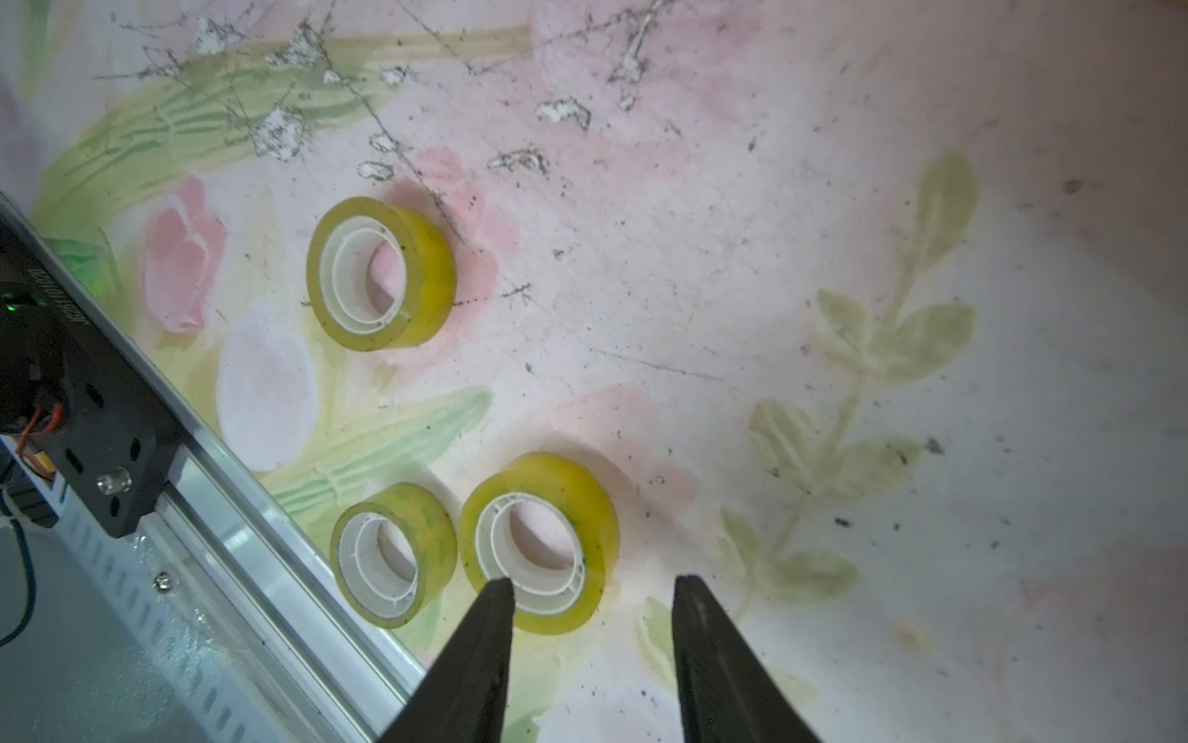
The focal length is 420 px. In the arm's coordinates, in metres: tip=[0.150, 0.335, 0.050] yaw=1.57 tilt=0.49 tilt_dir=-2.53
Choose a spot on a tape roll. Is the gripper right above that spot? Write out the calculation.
Tape roll: pixel (559, 597)
Where the gripper would land: (619, 541)
Error right in the picture ≈ -0.018 m
Error up in the picture ≈ -0.016 m
Picture right, in the arm's axes = (cos(yaw), sin(yaw)) = (cos(1.57), sin(1.57)) = (0.001, 1.000)
Picture up, in the arm's axes = (-sin(yaw), cos(yaw)) = (-1.000, 0.001)
Move = error right × picture right + error up × picture up = -0.018 × (0.001, 1.000) + (-0.016) × (-1.000, 0.001) = (0.016, -0.018) m
Target = tip + move = (0.150, 0.335) + (0.016, -0.018) = (0.166, 0.317) m
Distance to move = √(0.016² + (-0.018)²) = 0.024 m
Lined up (within 0.02 m)? 0.024 ≥ 0.02, so no
